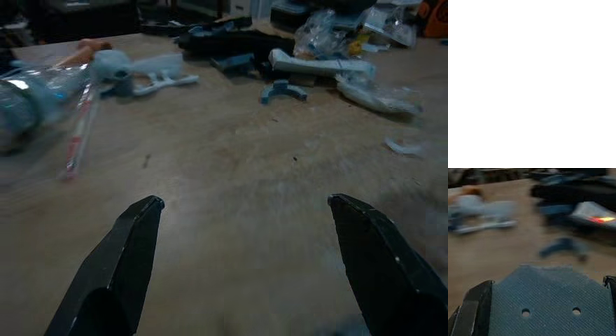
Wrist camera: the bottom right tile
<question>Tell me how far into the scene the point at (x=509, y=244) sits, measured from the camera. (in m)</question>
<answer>~0.43 metres.</answer>
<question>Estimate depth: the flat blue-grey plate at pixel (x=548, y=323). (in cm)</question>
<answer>~9 centimetres.</answer>
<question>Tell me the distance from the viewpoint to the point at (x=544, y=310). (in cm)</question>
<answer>~10 centimetres.</answer>
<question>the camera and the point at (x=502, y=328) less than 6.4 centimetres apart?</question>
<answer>No.</answer>
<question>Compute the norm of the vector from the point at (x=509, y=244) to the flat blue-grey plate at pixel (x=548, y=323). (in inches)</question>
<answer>~14 inches.</answer>
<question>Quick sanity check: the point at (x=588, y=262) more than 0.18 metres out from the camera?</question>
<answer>Yes.</answer>
